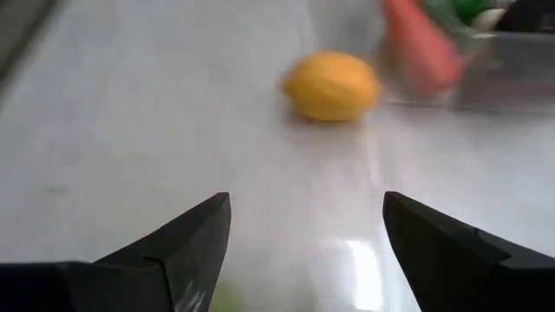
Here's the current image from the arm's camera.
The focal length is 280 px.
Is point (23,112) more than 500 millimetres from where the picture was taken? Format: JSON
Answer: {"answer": false}
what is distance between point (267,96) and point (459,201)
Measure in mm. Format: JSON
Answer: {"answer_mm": 183}
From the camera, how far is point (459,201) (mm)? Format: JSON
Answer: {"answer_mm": 219}
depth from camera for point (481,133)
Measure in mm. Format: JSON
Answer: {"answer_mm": 244}
